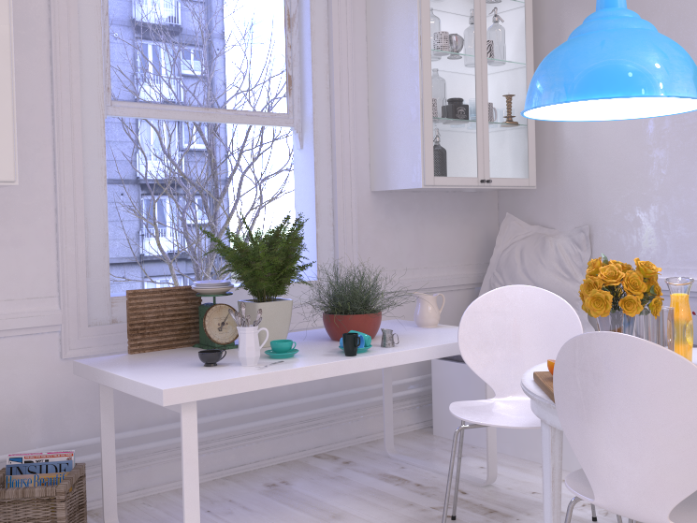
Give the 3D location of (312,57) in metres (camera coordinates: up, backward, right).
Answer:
(0.98, -3.98, -0.17)

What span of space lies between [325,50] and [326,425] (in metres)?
1.81

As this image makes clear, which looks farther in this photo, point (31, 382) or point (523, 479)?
point (523, 479)

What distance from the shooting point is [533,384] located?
88.9 inches

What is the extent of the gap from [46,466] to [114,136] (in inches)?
172

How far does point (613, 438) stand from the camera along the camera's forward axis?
1.76 m

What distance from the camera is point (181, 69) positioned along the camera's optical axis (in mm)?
3699

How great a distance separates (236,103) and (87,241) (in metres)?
0.98

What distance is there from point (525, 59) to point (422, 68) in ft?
2.45

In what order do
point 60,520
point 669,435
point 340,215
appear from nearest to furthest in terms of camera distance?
point 669,435
point 60,520
point 340,215

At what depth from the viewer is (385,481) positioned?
349 centimetres

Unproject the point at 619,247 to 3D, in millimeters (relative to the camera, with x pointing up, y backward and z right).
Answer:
(70, -4111, 1365)

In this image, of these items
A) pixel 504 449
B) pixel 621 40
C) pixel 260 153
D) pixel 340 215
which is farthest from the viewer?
pixel 260 153

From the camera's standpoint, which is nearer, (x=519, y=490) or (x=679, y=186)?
(x=519, y=490)

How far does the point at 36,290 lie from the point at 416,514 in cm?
166

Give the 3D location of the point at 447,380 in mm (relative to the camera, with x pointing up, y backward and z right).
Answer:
(-585, -4089, 490)

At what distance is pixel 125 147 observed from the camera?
22.6 ft

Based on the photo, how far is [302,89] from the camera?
4055 millimetres

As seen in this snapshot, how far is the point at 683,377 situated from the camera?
164 cm

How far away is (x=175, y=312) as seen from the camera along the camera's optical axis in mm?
3209

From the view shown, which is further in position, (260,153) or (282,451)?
(260,153)

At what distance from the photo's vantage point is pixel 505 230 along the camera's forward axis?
14.8ft

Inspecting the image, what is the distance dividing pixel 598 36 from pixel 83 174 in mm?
2051
